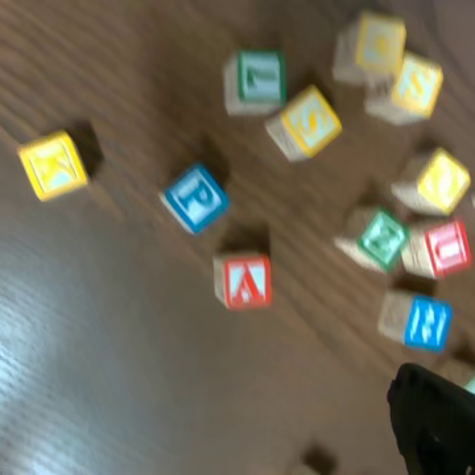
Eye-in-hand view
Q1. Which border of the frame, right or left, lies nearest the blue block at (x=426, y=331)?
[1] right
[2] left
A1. 1

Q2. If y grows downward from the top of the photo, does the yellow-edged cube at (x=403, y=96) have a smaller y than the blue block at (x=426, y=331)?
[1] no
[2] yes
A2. 2

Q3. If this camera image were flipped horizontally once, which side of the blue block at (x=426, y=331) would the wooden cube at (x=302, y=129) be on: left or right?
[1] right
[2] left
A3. 1

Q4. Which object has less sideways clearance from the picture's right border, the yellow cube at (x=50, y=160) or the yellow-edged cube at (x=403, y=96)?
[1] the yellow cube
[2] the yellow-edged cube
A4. 2

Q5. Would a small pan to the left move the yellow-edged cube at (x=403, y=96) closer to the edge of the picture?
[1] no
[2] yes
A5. 2

